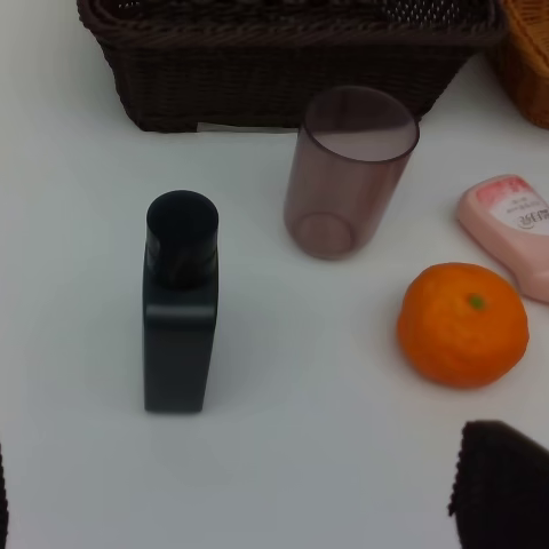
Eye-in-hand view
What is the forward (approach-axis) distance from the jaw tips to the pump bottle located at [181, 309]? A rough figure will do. 0.17 m
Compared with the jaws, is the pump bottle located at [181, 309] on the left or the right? left
